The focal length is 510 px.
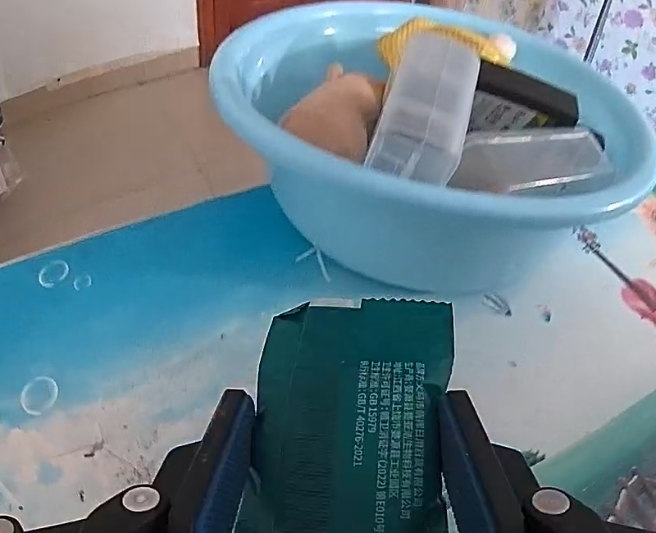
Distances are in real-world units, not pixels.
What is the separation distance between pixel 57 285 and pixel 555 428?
0.27 metres

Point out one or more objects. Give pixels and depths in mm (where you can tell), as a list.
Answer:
- dark green foil packet [352, 447]: 116 mm
- clear plastic box [421, 111]
- light blue basin [503, 250]: 218 mm

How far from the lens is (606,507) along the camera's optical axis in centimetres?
18.1

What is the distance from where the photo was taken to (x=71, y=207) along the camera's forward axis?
1091 millimetres

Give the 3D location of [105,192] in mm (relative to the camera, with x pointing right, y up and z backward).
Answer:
(-540, 181, -1130)

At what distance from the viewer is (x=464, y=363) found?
0.775ft

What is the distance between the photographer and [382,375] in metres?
0.13

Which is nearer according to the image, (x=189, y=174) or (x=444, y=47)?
(x=444, y=47)

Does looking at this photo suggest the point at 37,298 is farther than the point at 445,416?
Yes

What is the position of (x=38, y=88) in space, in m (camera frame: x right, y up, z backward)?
(-0.913, 0.563, -1.328)

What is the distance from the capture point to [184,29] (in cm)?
149.0

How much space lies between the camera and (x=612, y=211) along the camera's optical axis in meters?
0.18

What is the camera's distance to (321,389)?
12.6 cm

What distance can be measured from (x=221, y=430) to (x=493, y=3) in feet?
6.26

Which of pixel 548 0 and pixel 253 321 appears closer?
pixel 253 321

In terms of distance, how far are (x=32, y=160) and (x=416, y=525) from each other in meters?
1.43

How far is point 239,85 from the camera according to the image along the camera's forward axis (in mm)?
223

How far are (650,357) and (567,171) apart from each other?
128mm
